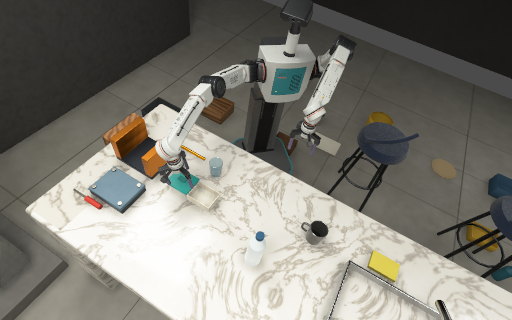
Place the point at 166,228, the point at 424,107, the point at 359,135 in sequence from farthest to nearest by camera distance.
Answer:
the point at 424,107
the point at 359,135
the point at 166,228

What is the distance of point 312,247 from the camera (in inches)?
54.77

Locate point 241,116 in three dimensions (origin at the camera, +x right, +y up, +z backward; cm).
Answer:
(-15.8, 47.5, -319.2)

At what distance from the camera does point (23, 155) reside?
2.543 meters

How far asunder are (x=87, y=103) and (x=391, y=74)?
151.23 inches

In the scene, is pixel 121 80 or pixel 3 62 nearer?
pixel 3 62

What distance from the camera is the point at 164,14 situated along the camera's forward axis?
342.7cm

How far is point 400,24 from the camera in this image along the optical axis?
15.511ft

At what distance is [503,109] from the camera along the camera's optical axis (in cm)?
392.9

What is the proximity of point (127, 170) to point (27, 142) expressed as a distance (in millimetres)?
1790

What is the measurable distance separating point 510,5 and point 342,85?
8.403ft

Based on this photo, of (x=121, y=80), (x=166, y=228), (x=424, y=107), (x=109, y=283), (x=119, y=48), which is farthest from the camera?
(x=424, y=107)

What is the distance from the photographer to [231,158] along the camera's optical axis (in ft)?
5.429

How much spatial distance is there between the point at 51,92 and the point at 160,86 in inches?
41.04

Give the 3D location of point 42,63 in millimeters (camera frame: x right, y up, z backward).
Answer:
(-1797, 812, -2462)

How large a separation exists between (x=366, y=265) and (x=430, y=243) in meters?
1.547

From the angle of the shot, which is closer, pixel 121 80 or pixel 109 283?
pixel 109 283

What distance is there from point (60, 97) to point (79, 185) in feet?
5.892

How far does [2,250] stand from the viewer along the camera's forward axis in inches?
66.09

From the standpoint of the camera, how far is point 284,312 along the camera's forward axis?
47.31 inches

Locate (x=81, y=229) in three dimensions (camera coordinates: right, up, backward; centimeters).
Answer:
(-77.6, -30.9, -130.1)

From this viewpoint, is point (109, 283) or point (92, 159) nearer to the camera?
point (92, 159)

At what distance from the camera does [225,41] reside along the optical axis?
4.061m
